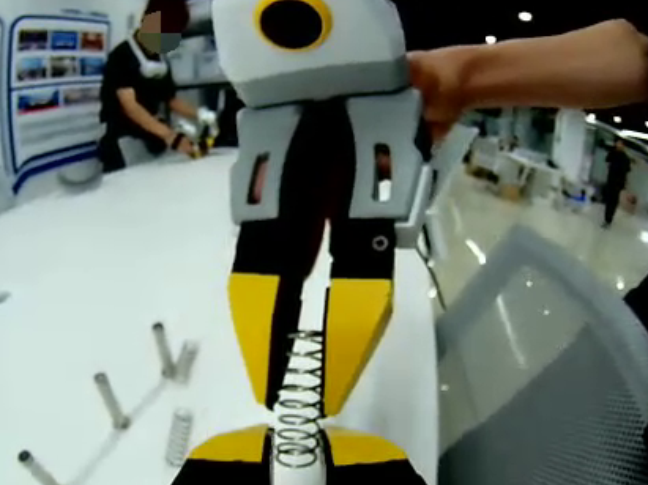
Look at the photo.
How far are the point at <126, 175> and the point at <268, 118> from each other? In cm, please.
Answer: 122.9
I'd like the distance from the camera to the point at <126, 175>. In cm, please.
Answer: 111.0
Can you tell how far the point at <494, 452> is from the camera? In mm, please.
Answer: 212
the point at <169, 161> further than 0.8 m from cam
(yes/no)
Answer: Yes
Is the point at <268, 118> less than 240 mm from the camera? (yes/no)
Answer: Yes
